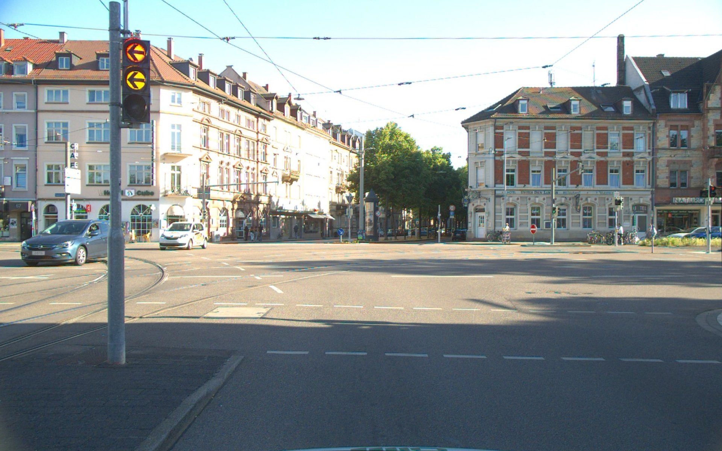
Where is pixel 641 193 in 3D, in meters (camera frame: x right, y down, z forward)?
(26.23, -2.59, 58.08)

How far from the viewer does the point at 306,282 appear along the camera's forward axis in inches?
579

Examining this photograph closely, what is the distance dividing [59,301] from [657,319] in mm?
10382

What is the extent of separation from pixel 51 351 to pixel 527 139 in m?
55.2

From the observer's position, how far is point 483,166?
58.9 metres

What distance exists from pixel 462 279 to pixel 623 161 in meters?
47.8

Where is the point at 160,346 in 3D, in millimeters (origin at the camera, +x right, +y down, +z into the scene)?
(-2421, 1394, 7124)

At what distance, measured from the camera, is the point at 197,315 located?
9.40 m

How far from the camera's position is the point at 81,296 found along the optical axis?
11.7m

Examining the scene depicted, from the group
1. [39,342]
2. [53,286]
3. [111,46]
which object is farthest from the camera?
[53,286]

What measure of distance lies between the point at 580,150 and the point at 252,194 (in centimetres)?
3682

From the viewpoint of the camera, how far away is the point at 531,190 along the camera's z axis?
2274 inches

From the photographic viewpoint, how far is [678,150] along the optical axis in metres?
58.2

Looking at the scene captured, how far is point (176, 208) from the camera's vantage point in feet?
188

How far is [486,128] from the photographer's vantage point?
191ft

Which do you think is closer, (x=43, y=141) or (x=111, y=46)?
(x=111, y=46)

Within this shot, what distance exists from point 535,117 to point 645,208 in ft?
44.8

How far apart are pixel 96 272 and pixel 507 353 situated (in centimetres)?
1376

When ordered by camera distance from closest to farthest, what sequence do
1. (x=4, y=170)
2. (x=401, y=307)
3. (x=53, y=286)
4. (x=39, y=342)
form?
(x=39, y=342) < (x=401, y=307) < (x=53, y=286) < (x=4, y=170)

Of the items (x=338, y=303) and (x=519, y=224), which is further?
(x=519, y=224)

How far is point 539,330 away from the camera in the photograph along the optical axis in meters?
8.75

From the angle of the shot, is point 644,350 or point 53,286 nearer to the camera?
point 644,350

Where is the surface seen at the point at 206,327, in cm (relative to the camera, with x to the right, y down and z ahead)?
(-218, 137, 827)
